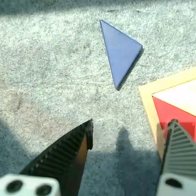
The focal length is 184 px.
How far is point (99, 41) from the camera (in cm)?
18.6
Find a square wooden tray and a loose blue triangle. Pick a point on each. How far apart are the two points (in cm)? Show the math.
Square wooden tray: at (147, 100), depth ~ 18.6 cm
Loose blue triangle: at (120, 50), depth ~ 17.8 cm
Offset across the image ~ 5.5 cm
Depth offset = 18.6 - 17.8 = 0.8 cm
Straight-line distance = sqrt(offset across the image**2 + depth offset**2) = sqrt(5.5**2 + 0.8**2) = 5.6 cm
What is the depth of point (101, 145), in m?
0.21
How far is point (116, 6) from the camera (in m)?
0.18
